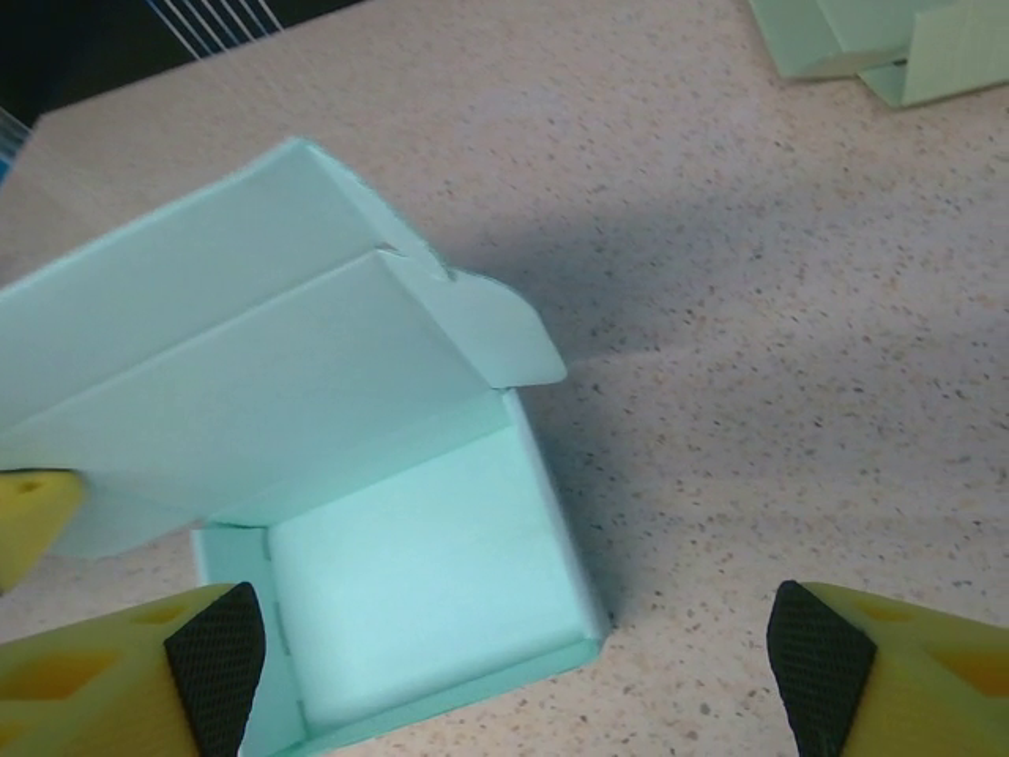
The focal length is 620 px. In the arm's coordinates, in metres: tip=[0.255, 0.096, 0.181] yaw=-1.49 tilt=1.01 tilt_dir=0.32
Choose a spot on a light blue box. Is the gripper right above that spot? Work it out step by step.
Light blue box: at (260, 363)
Where the gripper would land: (677, 682)
Error right in the picture ≈ -0.095 m
Error up in the picture ≈ 0.083 m
Picture right, in the arm's axes = (cos(yaw), sin(yaw)) = (cos(-1.49), sin(-1.49)) = (0.081, -0.997)
Picture up, in the arm's axes = (-sin(yaw), cos(yaw)) = (0.997, 0.081)
Move = error right × picture right + error up × picture up = -0.095 × (0.081, -0.997) + 0.083 × (0.997, 0.081) = (0.075, 0.101) m
Target = tip + move = (0.255, 0.096) + (0.075, 0.101) = (0.330, 0.197) m
Length of the move = √(0.075² + 0.101²) = 0.126 m
Lined up (within 0.02 m)? 0.126 ≥ 0.02, so no
